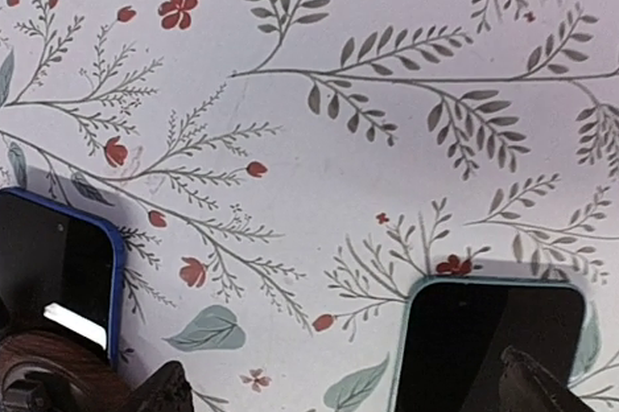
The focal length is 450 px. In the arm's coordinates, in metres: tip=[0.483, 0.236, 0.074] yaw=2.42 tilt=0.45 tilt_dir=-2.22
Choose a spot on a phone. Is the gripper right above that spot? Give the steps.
Phone: at (56, 255)
Spot straight below the gripper: (351, 300)
Gap right in the picture ≈ -0.117 m
Gap up in the picture ≈ 0.015 m
Picture right, in the arm's axes = (cos(yaw), sin(yaw)) = (cos(2.42), sin(2.42)) = (-0.751, 0.661)
Picture up, in the arm's axes = (-sin(yaw), cos(yaw)) = (-0.661, -0.751)
Move = gap right * picture right + gap up * picture up = -0.117 * (-0.751, 0.661) + 0.015 * (-0.661, -0.751) = (0.078, -0.089) m
Target = tip + move = (0.483, 0.236) + (0.078, -0.089) = (0.561, 0.147) m
Distance to move = sqrt(0.078^2 + (-0.089)^2) = 0.118 m
Lined up (within 0.02 m)? 0.118 >= 0.02, so no
